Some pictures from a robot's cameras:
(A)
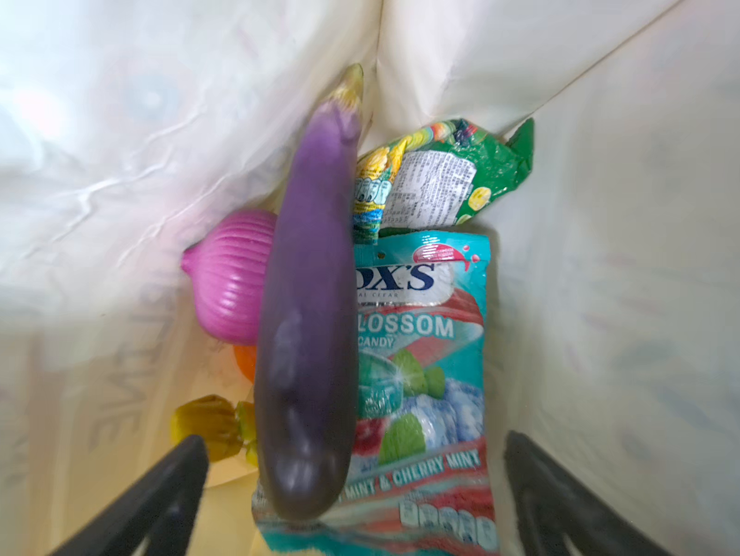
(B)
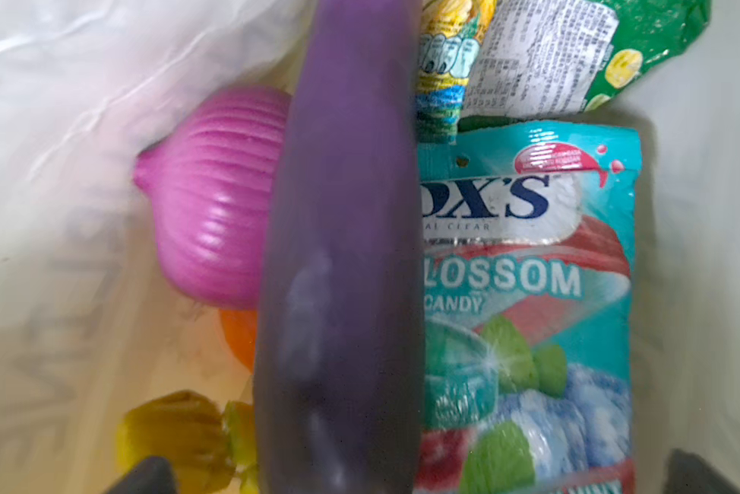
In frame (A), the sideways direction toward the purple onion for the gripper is left.
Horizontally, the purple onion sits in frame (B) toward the left.
